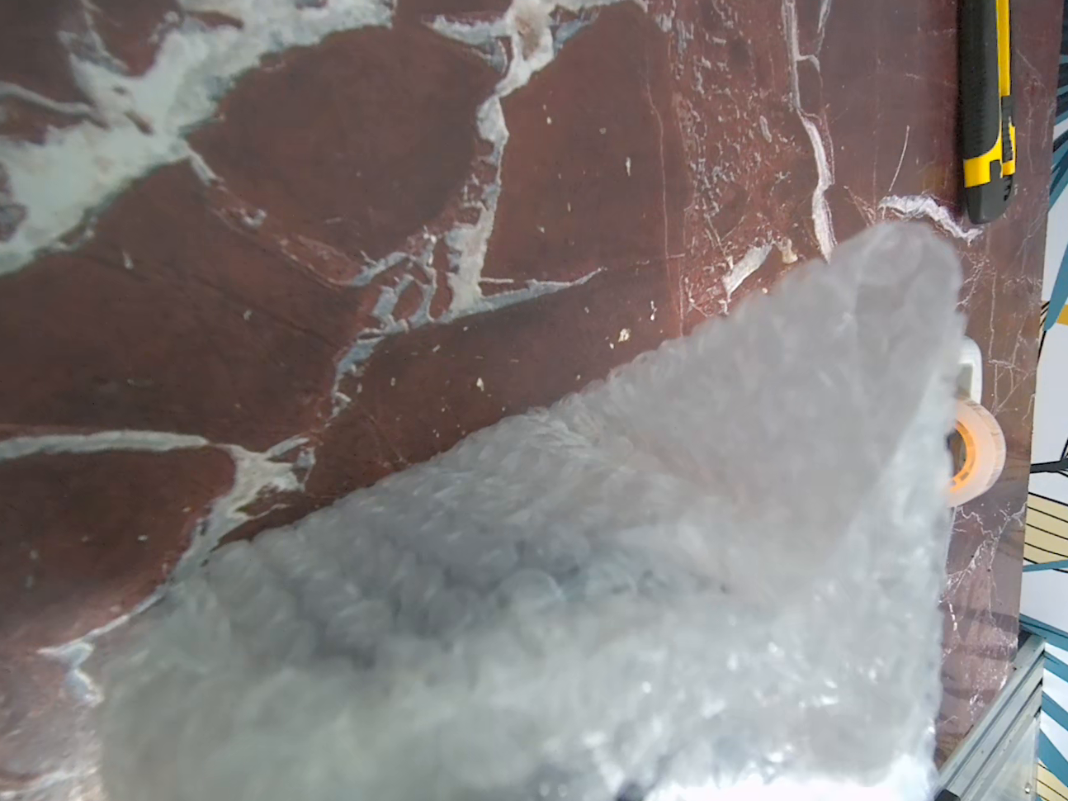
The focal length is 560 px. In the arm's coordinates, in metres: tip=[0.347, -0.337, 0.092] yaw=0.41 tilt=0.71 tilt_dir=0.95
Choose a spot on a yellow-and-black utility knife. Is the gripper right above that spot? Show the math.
Yellow-and-black utility knife: at (990, 121)
Where the gripper would land: (390, 603)
Gap right in the image ≈ 0.330 m
Gap up in the image ≈ 0.182 m
Image right, in the arm's axes = (cos(yaw), sin(yaw)) = (cos(0.41), sin(0.41)) = (0.917, 0.399)
Image up, in the arm's axes = (-sin(yaw), cos(yaw)) = (-0.399, 0.917)
Move = gap right * image right + gap up * image up = 0.330 * (0.917, 0.399) + 0.182 * (-0.399, 0.917) = (0.230, 0.299) m
Target = tip + move = (0.347, -0.337) + (0.230, 0.299) = (0.577, -0.038) m
Distance to move = sqrt(0.230^2 + 0.299^2) = 0.377 m
Lined up (within 0.02 m)? 0.377 >= 0.02, so no
